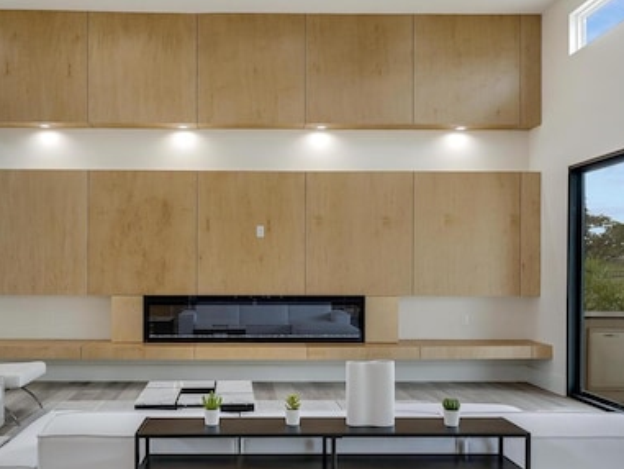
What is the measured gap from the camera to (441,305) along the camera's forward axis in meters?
6.62

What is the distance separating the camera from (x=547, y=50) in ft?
21.4

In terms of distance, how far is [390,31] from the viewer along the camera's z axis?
6.45 m

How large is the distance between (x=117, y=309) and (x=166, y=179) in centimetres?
141

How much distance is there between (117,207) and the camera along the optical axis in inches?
236

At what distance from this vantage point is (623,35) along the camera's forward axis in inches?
208

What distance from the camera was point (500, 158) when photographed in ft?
22.3

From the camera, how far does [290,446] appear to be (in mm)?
2118

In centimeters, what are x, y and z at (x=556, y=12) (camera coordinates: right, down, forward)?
(238, -218, 636)

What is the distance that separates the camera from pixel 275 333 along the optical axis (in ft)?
20.3

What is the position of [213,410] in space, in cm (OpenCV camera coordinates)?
(-32, 58, 193)

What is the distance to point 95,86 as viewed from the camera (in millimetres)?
6029

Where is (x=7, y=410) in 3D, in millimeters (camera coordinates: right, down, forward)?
(-2574, 1486, 4808)

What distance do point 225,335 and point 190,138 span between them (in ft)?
6.90

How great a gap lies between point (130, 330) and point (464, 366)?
357cm

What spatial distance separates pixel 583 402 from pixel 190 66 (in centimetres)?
498

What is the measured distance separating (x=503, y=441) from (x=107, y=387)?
4.67 meters

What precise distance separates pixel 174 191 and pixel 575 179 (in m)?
3.89
